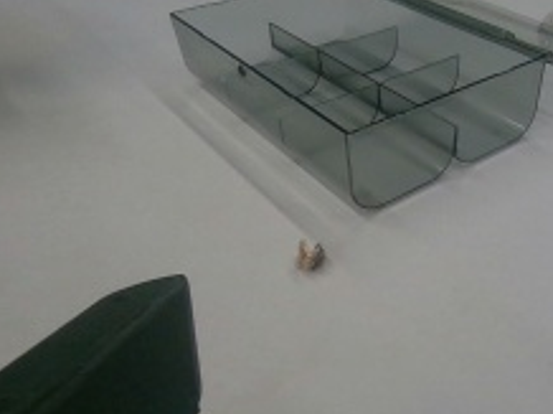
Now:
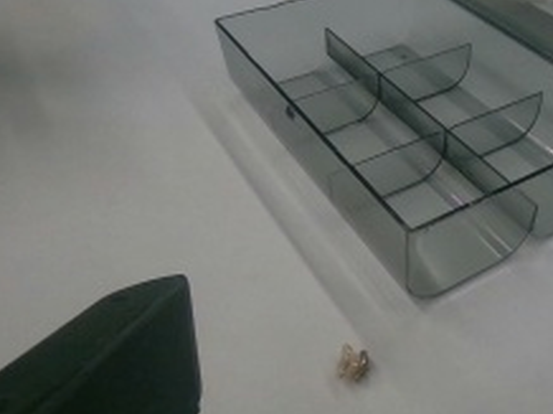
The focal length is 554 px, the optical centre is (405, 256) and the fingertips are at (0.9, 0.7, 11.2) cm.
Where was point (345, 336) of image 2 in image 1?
[301, 238]
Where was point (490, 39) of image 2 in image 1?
[413, 23]
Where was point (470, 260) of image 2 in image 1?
[405, 176]
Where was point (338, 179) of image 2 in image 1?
[287, 118]
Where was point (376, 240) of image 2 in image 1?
[323, 170]
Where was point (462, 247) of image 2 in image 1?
[397, 165]
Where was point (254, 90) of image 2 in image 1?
[210, 69]
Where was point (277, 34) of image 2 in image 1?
[228, 27]
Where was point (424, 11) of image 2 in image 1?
[355, 8]
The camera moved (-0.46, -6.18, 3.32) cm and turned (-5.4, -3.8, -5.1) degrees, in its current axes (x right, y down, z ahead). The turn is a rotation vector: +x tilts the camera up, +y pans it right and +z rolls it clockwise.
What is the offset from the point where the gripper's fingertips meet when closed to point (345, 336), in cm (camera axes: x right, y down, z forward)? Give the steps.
In image 1: (301, 238)
Lens distortion: small
Without the rotation = (301, 238) rotated by (5.4, 3.8, 5.1) degrees = (342, 178)
Disparity in y = 178 - 336 = -158 px
Pixels from centre = 178 - 256 = -78 px
Depth = (focal length * move down - pixels from centre * move ahead) / disparity = (554 * (-6.18) - (-78) * 3.32) / (-158) = (-3423.72 - (-258.96)) / (-158) = -3164.76 / (-158) = 20.0 cm
Right of the camera = (x - centre x) * depth / focal length = (345 - 405) * 20.0 / 554 = -2.2 cm
Down from the camera = (y - centre y) * depth / focal length = (336 - 256) * 20.0 / 554 = 2.9 cm
From the fingertips = (right, down, depth) - fingertips = (-2.2, 2.9, 20.0) - (0.9, 0.7, 11.2) = (-3.1, 2.2, 8.8) cm
Between the fingers? no
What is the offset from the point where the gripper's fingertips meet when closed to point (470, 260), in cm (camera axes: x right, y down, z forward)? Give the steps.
In image 1: (405, 176)
Lens distortion: small
Without the rotation = (405, 176) rotated by (5.4, 3.8, 5.1) degrees = (452, 124)
Disparity in y = 124 - 260 = -136 px
Pixels from centre = 124 - 256 = -132 px
Depth = (focal length * move down - pixels from centre * move ahead) / disparity = (554 * (-6.18) - (-132) * 3.32) / (-136) = (-3423.72 - (-438.24)) / (-136) = -2985.48 / (-136) = 22.0 cm
Right of the camera = (x - centre x) * depth / focal length = (470 - 405) * 22.0 / 554 = 2.6 cm
Down from the camera = (y - centre y) * depth / focal length = (260 - 256) * 22.0 / 554 = 0.2 cm
From the fingertips = (right, down, depth) - fingertips = (2.6, 0.2, 22.0) - (0.9, 0.7, 11.2) = (1.7, -0.5, 10.8) cm
Between the fingers? no
